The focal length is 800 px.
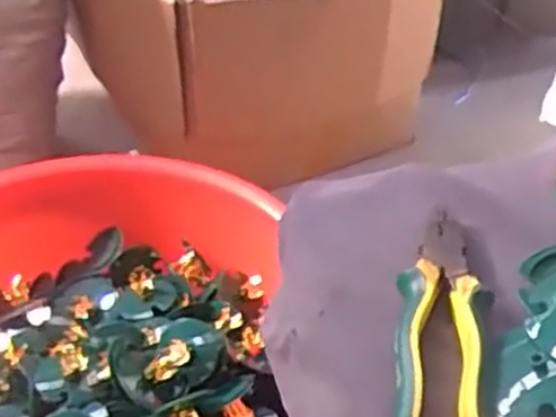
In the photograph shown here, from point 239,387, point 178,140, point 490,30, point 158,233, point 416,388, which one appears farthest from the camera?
point 490,30

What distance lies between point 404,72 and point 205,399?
63.2 cm

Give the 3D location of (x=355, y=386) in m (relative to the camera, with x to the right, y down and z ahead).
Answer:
(0.047, 0.108, 0.480)

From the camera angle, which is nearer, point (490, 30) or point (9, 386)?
point (9, 386)

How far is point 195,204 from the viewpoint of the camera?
108.7 cm

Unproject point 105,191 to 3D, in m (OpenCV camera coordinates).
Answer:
(-0.233, -0.023, 1.101)

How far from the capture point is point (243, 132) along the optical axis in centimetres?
123.5

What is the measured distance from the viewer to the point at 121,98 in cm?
139.0

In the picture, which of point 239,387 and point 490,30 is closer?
point 239,387

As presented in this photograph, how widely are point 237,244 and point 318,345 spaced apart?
59.9 cm

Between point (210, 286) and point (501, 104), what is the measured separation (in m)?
0.837

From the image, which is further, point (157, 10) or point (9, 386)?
point (157, 10)

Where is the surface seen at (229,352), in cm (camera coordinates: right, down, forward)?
(-5.7, 16.9, 93.8)

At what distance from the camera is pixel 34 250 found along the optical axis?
111.2 cm

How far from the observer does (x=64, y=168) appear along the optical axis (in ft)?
3.589

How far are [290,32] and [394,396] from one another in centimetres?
77.4

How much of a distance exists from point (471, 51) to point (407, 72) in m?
0.397

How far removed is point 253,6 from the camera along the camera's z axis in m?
1.107

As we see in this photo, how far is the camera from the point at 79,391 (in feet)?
2.887

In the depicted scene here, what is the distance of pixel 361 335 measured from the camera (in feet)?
1.626

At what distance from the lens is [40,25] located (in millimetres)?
1169

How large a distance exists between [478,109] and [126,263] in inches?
33.44

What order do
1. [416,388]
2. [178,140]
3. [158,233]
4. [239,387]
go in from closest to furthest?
[416,388]
[239,387]
[158,233]
[178,140]
